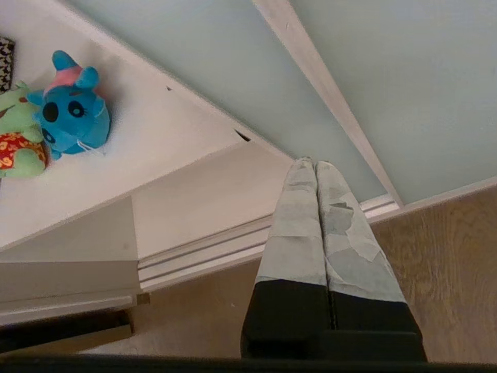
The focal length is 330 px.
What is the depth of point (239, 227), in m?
1.019
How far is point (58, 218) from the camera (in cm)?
61.8
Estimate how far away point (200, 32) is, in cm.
20.4
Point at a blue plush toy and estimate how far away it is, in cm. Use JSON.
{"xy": [72, 117], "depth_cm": 53.9}
